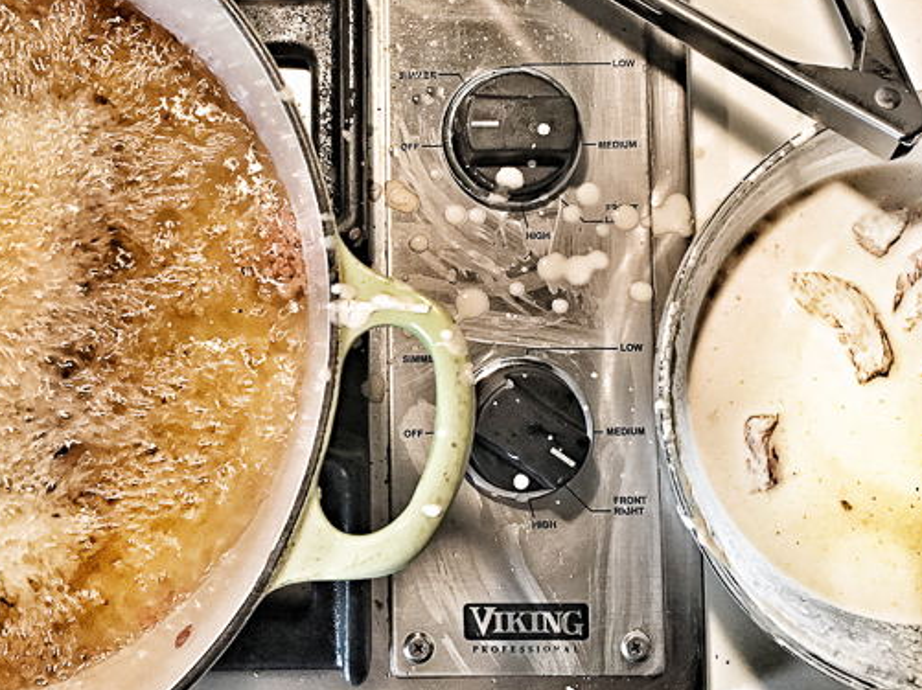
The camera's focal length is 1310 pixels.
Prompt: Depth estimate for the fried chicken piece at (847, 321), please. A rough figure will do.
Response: Roughly 53 cm

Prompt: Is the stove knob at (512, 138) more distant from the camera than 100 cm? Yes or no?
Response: No

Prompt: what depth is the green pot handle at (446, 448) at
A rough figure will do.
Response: Roughly 48 cm

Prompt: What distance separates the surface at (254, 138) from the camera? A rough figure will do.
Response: Roughly 51 cm

